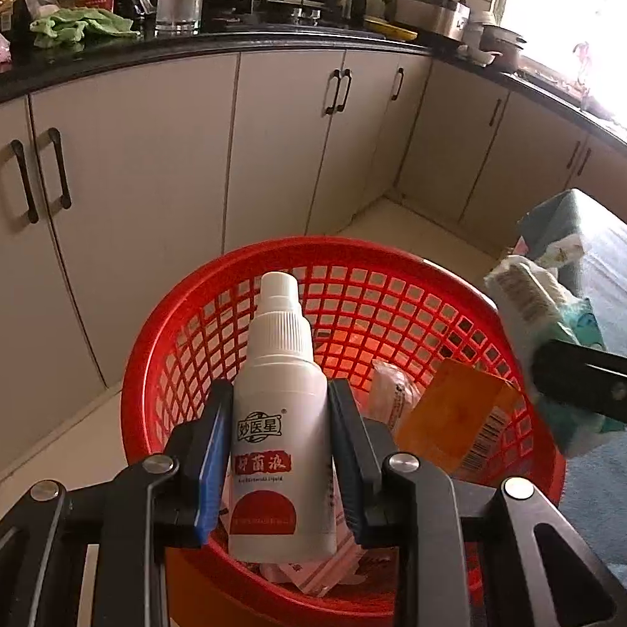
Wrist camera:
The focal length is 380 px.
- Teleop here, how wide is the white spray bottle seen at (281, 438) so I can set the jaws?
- To grasp the white spray bottle seen at (281, 438), the gripper must open about 0.027 m.
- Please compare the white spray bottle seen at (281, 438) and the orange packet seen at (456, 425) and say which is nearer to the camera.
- In the comparison between the white spray bottle seen at (281, 438) and the orange packet seen at (456, 425), the closer to the camera is the white spray bottle.
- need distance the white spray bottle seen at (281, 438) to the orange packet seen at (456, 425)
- A straight line from the white spray bottle seen at (281, 438) to the orange packet seen at (456, 425) would be 0.126 m long.
